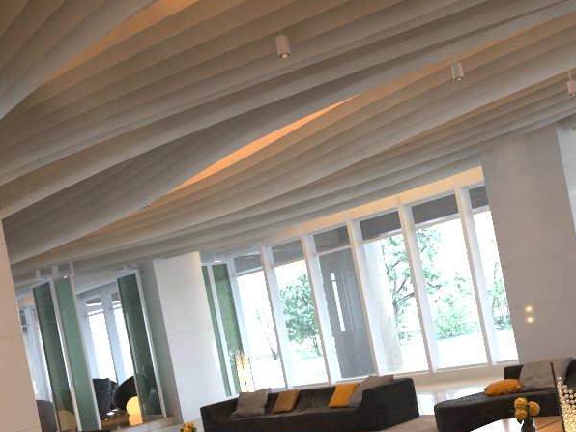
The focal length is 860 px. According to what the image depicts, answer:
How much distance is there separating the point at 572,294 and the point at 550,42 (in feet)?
14.8

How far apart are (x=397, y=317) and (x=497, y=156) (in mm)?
5655

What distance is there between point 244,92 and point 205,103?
45 cm

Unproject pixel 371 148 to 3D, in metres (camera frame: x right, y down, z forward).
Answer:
(1.04, -0.84, 10.81)

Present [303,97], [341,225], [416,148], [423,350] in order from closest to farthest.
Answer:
[303,97] → [416,148] → [423,350] → [341,225]

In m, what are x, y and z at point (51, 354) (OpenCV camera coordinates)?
(-4.74, 2.78, 17.27)

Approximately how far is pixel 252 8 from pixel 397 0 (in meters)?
1.03

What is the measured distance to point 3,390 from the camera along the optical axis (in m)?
5.62

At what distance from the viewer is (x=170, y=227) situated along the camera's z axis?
14416mm

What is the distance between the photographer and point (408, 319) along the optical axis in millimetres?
16834

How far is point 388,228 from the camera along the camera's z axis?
1713 cm

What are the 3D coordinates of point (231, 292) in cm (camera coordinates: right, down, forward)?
(-133, 180, 2020)

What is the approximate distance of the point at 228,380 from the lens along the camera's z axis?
19.5 metres

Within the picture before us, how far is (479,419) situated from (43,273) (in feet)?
37.1

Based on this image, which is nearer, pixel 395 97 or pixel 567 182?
pixel 395 97

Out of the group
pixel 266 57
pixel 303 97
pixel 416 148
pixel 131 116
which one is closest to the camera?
pixel 266 57

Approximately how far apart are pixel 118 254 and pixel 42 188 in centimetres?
768

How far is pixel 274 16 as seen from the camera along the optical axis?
6.28 m

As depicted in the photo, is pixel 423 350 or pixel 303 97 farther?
pixel 423 350

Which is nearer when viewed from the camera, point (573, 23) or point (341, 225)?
point (573, 23)

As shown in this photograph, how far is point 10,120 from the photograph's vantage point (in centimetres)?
791

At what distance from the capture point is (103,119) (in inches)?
295

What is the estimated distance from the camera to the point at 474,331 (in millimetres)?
15728
